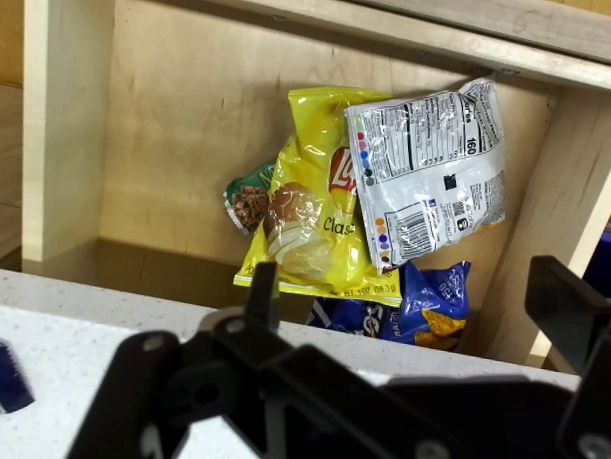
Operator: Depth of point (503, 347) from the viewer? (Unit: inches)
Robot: 14 inches
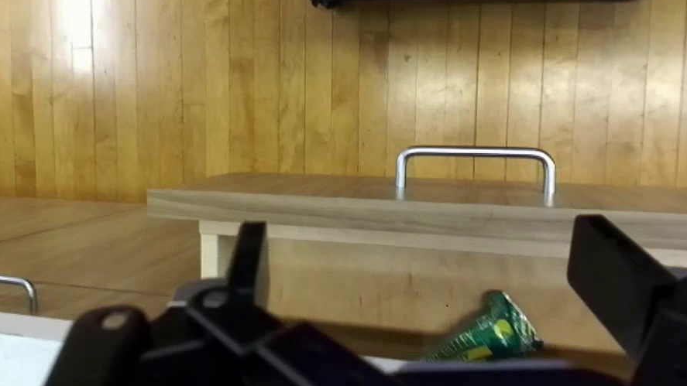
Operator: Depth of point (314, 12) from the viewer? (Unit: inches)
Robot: 42 inches
